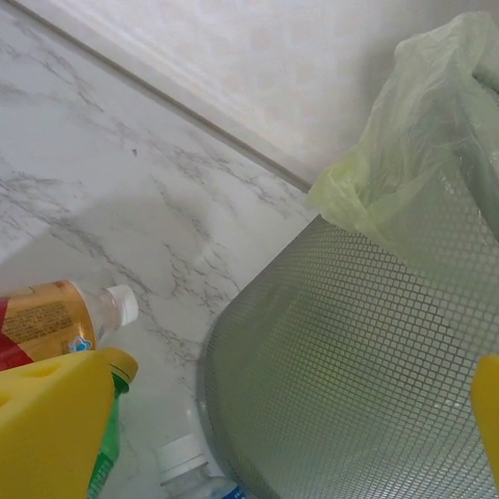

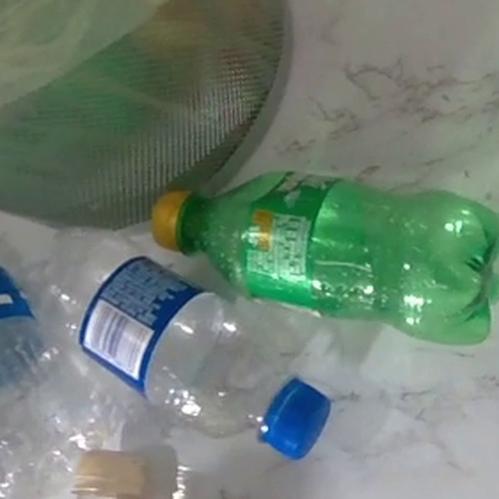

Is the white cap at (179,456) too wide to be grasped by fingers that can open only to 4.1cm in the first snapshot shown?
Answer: no
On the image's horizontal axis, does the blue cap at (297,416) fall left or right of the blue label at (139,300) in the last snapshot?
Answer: right
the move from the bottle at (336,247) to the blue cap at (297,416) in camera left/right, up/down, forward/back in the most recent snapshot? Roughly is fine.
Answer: left 2cm; down 7cm; forward 1cm
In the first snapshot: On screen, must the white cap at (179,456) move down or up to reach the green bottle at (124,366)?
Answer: up
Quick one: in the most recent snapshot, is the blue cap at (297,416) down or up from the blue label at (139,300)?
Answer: down
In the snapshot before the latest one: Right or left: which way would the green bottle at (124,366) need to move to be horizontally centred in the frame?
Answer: right
